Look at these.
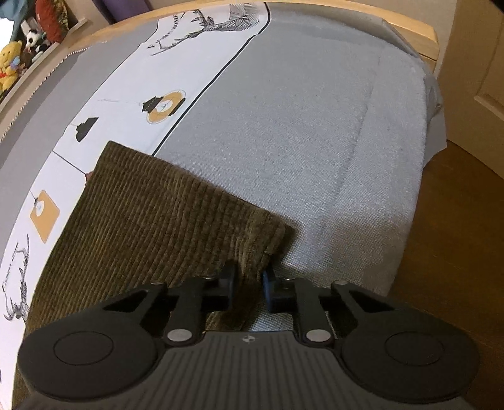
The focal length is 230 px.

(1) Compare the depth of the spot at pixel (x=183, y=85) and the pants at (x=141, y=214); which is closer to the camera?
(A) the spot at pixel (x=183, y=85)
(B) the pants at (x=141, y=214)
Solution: B
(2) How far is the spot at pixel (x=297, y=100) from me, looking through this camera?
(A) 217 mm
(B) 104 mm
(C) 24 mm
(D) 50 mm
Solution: A
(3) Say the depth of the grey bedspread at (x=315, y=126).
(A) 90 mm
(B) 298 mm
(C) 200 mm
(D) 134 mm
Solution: C
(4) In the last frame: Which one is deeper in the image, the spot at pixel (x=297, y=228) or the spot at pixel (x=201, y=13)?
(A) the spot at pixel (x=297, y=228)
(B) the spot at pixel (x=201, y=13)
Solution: B
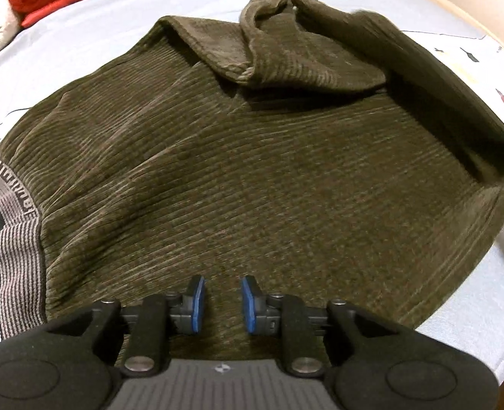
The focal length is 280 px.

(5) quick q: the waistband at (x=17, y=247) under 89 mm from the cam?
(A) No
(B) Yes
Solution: A
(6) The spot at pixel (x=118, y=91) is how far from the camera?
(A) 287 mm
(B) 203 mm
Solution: A
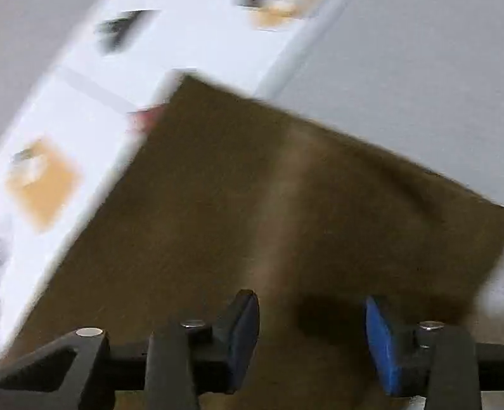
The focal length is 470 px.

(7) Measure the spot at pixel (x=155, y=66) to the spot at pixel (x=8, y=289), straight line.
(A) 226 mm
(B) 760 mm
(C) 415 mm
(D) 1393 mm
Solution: A
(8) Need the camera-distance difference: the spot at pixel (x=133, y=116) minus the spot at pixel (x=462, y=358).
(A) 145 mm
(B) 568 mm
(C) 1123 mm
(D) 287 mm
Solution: D
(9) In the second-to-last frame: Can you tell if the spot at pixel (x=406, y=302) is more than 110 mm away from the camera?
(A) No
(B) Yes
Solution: B
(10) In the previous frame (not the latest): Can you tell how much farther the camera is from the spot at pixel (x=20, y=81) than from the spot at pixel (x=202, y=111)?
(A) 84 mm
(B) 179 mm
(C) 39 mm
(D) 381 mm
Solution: A
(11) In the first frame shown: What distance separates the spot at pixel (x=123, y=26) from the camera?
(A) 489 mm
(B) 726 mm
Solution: A
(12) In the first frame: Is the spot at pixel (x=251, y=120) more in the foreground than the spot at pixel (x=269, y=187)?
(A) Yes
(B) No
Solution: B
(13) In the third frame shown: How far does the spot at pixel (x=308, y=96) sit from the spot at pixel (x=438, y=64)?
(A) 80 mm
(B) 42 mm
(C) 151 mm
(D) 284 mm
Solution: A
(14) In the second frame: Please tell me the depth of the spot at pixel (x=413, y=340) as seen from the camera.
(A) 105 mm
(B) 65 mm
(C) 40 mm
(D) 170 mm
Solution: B
